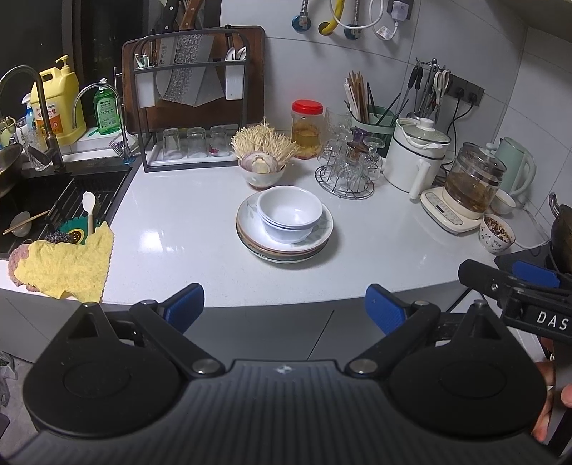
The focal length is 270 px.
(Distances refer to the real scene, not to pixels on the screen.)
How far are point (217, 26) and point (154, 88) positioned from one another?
26.9 centimetres

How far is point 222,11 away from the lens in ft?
1.842

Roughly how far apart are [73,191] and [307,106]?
2.573 ft

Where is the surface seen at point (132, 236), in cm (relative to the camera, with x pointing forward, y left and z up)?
(50.1, 32.3, -2.4)

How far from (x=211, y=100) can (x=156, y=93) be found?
0.541 feet

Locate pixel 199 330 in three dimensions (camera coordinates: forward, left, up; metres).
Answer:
(0.449, 0.158, -0.195)

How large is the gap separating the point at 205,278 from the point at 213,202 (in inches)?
8.68

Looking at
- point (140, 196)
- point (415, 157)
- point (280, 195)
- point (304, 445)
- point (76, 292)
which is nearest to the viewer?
point (304, 445)

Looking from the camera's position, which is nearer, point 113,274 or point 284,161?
point 113,274

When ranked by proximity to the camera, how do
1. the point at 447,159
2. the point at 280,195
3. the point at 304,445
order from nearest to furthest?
the point at 304,445, the point at 280,195, the point at 447,159

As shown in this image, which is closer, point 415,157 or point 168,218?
point 168,218

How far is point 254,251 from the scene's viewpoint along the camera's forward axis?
0.472m

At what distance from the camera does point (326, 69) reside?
28.66 inches

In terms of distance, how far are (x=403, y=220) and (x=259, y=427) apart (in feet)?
2.214

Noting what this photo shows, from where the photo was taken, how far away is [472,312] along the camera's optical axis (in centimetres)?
7.9

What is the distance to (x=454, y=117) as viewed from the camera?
87.2cm

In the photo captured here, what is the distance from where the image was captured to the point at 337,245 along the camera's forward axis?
0.550 meters

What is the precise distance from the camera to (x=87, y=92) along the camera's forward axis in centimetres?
69.1

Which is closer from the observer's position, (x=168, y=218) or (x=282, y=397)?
(x=282, y=397)

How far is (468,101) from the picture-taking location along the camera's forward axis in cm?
81.9

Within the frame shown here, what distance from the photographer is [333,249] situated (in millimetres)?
542

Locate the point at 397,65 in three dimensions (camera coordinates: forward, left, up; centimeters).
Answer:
(73.0, -37.7, 53.6)

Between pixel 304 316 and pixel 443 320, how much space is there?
1.304 feet
